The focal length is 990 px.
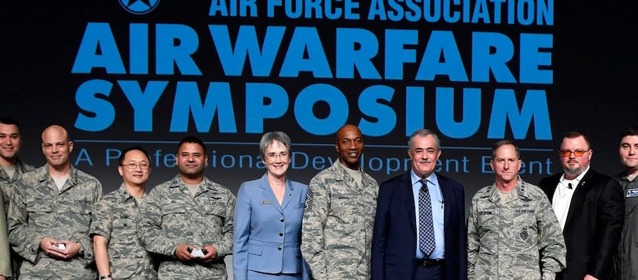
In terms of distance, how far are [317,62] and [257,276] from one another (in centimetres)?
279

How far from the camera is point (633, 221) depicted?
4914 millimetres

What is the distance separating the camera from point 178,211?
4.78 metres

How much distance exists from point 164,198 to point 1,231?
0.81 m

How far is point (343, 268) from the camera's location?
467cm

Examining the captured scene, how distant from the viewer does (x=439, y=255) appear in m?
4.71

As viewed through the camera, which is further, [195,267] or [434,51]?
[434,51]

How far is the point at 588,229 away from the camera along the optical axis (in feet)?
15.6

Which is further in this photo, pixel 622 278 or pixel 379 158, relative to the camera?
pixel 379 158

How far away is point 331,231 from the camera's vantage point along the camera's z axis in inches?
186

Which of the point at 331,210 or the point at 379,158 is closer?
the point at 331,210

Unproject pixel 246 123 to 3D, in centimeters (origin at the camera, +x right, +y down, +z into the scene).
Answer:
(-52, -12, 714)

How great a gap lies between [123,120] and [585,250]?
359 cm

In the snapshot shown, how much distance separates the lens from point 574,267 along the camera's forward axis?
15.6 feet

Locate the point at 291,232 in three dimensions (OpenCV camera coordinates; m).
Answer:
(-0.14, 0.45, 4.77)

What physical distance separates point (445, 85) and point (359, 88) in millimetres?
649

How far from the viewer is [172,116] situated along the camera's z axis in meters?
7.07

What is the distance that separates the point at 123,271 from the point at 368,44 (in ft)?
10.1

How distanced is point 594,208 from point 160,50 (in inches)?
138

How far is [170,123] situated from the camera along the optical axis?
7.07m

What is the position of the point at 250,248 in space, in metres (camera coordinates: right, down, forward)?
(-0.33, 0.53, 4.77)
